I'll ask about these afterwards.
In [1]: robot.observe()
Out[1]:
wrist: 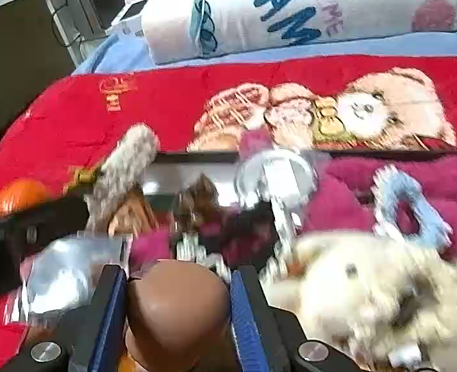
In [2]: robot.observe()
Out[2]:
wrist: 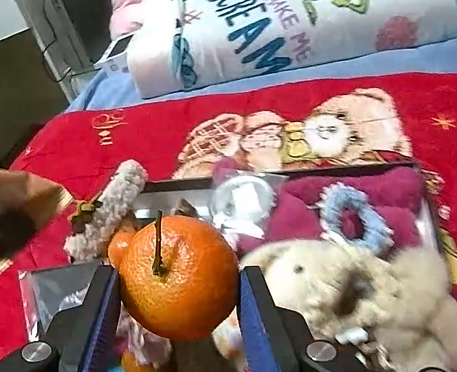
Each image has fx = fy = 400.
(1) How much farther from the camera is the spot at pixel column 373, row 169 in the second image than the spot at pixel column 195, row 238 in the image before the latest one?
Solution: 0.138 m.
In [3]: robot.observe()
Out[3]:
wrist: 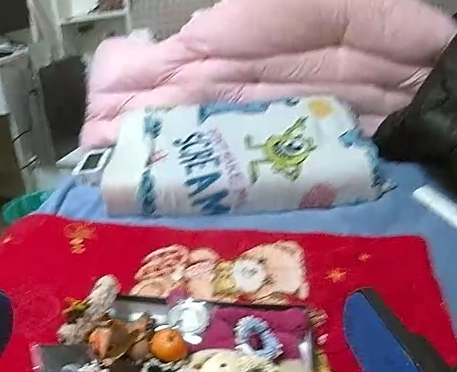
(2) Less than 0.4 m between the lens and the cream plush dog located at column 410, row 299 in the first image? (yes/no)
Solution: Yes.
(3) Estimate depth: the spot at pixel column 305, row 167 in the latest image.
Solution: 0.825 m.
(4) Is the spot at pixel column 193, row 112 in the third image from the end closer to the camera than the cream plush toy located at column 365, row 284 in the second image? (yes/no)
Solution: No.
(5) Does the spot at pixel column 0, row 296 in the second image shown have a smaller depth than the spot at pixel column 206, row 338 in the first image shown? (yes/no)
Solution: No.
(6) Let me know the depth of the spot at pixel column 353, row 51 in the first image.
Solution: 0.517 m.
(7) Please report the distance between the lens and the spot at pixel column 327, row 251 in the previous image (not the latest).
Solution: 0.245 m.
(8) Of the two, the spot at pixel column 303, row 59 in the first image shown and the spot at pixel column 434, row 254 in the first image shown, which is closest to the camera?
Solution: The spot at pixel column 434, row 254 in the first image shown.
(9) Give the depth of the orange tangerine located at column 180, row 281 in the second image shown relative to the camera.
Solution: 0.109 m.
